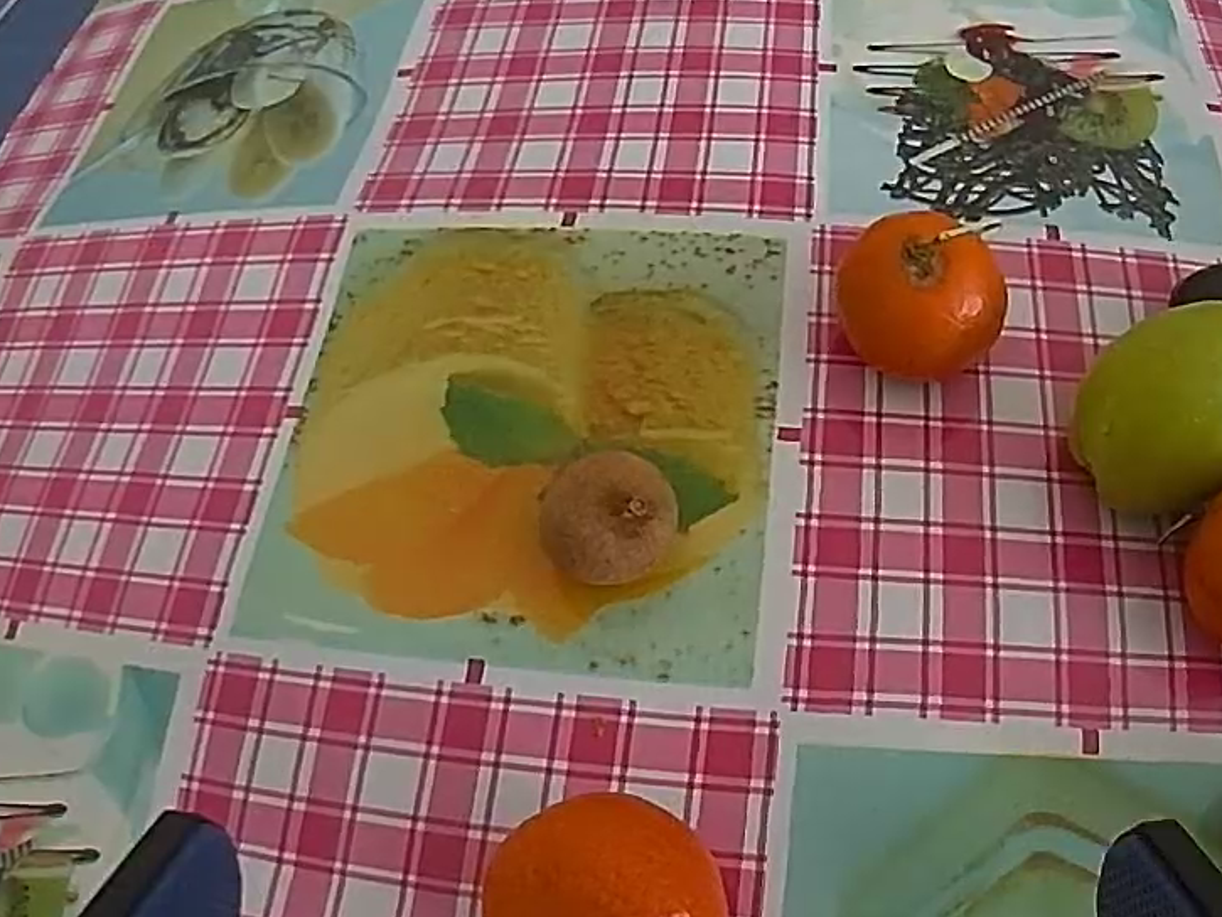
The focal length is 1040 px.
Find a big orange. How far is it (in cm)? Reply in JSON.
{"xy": [600, 900], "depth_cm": 14.9}
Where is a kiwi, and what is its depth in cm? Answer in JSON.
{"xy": [609, 511], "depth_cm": 19.2}
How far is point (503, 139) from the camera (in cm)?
27.3
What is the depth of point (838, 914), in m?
0.17
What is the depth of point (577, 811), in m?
0.16
